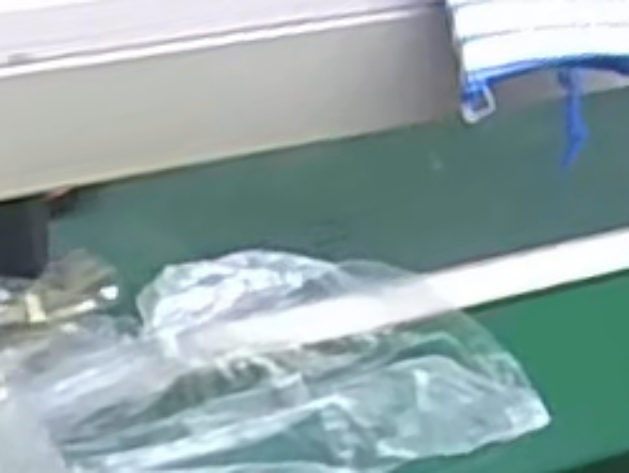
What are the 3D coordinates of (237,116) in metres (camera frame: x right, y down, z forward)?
(-0.022, -0.035, 0.422)

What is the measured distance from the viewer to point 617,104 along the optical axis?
146.4cm

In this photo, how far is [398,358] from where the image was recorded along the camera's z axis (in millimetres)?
1023

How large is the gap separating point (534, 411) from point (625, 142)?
0.54 metres

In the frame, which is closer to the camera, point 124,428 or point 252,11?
point 252,11

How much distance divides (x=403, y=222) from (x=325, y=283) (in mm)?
317

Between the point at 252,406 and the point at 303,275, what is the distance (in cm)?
9.4

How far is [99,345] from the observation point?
0.94 meters

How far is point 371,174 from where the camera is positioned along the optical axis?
1.29m

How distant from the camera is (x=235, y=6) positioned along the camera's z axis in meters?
0.39

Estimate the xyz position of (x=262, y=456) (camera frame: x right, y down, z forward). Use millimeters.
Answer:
(-33, 141, 946)

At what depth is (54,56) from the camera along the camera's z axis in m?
0.38

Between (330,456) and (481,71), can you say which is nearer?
(481,71)

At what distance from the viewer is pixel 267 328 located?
1.01 metres

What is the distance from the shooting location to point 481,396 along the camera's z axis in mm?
1007

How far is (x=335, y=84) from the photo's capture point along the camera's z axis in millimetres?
423

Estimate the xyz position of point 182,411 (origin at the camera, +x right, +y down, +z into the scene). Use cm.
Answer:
(-8.9, 11.8, 99.7)

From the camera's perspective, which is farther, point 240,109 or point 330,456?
point 330,456

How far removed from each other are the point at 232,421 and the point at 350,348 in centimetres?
11.2

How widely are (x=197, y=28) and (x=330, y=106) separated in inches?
2.14

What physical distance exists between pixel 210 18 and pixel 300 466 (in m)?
0.59
